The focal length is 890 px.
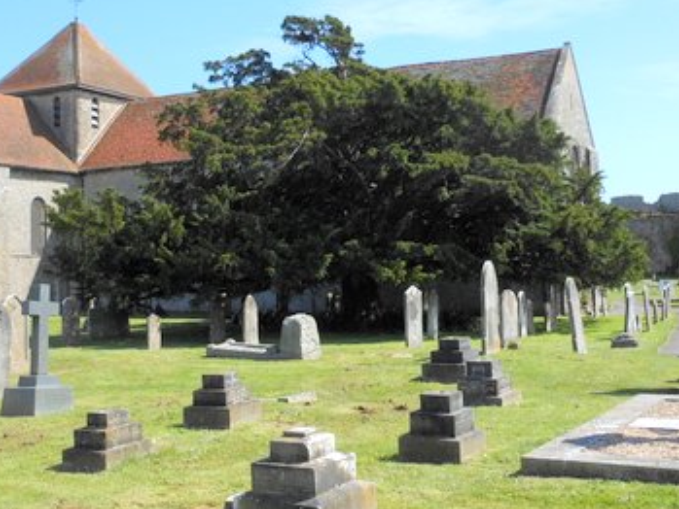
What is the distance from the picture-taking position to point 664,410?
1108 centimetres

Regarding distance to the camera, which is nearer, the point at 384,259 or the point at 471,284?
the point at 384,259

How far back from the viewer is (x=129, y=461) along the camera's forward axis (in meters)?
9.14

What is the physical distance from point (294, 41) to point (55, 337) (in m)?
12.4

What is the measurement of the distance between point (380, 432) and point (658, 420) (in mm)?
3087

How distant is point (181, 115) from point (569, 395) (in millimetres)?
18030

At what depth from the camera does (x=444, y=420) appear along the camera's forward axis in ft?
29.3

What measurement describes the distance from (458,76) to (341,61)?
6.87 m

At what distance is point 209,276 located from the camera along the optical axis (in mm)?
24429

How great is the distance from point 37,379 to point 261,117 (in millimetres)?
15930

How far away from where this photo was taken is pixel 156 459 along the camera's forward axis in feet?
30.5

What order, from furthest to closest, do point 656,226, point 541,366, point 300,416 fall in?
point 656,226
point 541,366
point 300,416

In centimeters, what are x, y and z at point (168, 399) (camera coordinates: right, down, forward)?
(-258, 217, 1346)

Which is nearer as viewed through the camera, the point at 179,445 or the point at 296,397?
the point at 179,445

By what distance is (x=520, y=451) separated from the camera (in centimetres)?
931

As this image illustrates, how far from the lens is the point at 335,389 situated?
1428 centimetres

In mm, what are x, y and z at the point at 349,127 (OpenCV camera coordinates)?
(278, -3787, 26396)

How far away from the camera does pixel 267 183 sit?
25470mm

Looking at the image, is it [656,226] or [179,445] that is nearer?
[179,445]

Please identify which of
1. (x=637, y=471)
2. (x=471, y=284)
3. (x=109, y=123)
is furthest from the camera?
(x=109, y=123)

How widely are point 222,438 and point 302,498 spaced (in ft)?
13.2

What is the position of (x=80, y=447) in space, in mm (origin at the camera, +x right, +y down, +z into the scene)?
(-2588, 1929, 8910)

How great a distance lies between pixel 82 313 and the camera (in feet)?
102
